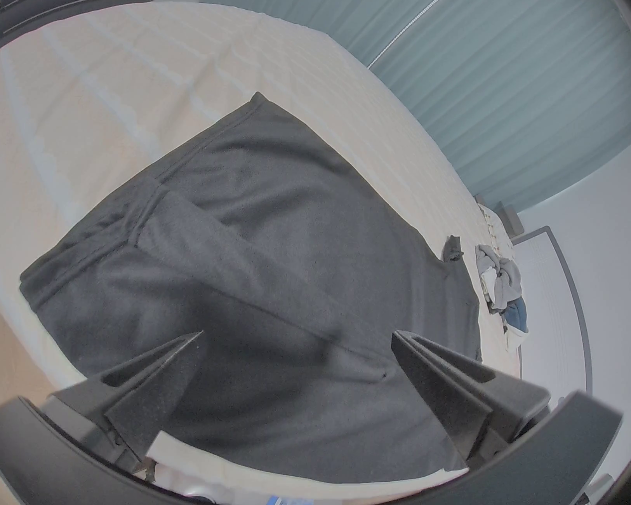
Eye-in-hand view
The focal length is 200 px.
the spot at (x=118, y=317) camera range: 2.9 inches
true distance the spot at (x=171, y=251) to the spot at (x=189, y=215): 1.1 inches
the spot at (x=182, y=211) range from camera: 4.4 inches
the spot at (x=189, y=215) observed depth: 4.5 inches
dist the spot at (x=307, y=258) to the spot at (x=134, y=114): 7.7 inches
